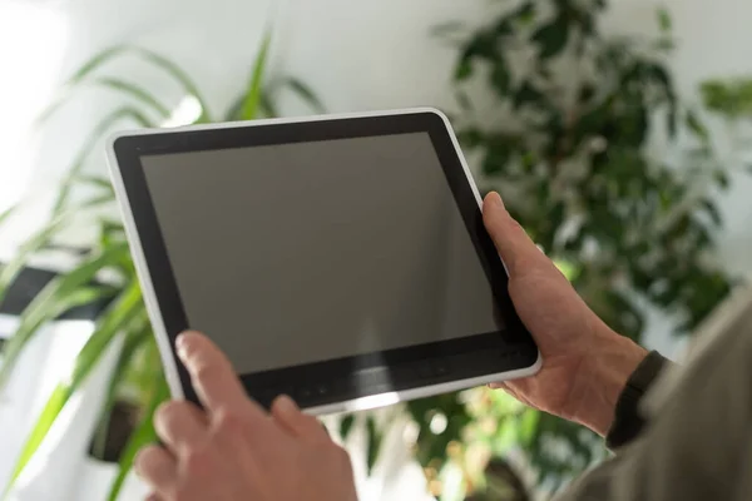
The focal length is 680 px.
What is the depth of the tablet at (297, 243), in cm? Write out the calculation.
Endpoints: (134, 265), (504, 265)
True span ≈ 33.1 cm
Apparent span = 504 - 134 = 370 px
Depth = focal length * true span / apparent span = 680 * 33.1 / 370 = 60.8 cm
